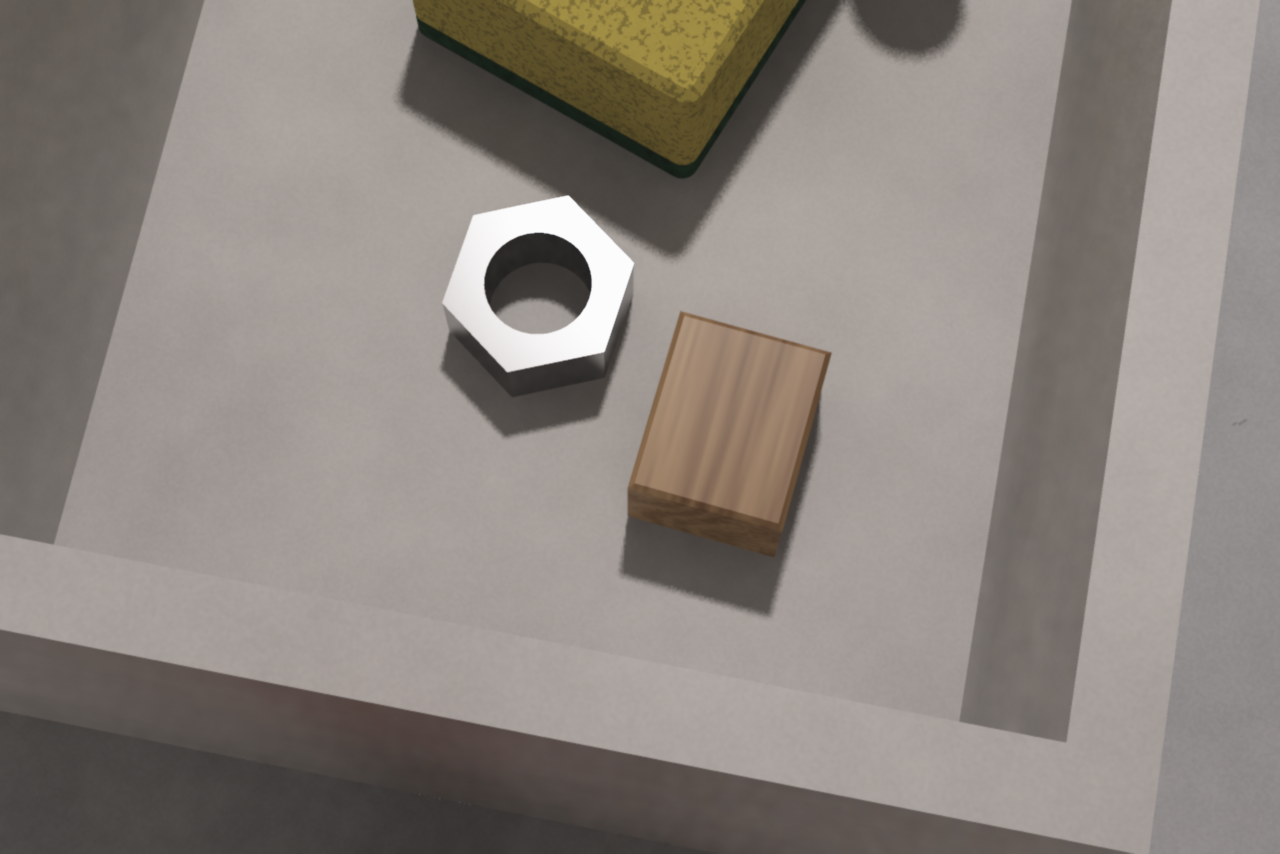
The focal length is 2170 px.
- Depth estimate for the nut at [517, 248], please.
- 41.9 centimetres
- How far does the block at [726, 434] lie from the point of view of this shot?
- 39.5 centimetres
- What distance is pixel [147, 280] from the camera at?
- 42.8 centimetres
